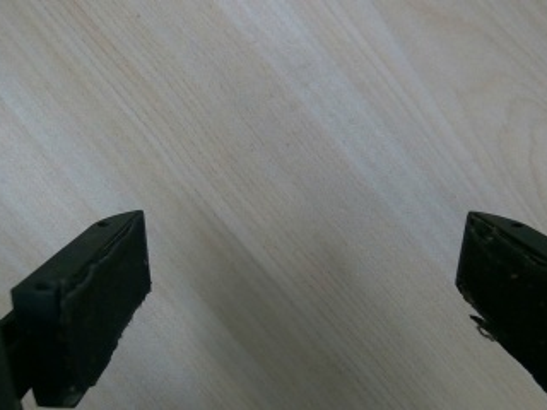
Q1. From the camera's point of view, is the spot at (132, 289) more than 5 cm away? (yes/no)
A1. yes

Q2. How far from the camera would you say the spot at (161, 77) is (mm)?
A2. 132 mm

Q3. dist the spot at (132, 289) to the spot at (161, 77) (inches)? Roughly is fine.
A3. 3 in

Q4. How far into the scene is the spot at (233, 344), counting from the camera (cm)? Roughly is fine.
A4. 13 cm

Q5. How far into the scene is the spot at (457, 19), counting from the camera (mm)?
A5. 146 mm

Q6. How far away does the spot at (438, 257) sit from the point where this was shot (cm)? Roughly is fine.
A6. 14 cm

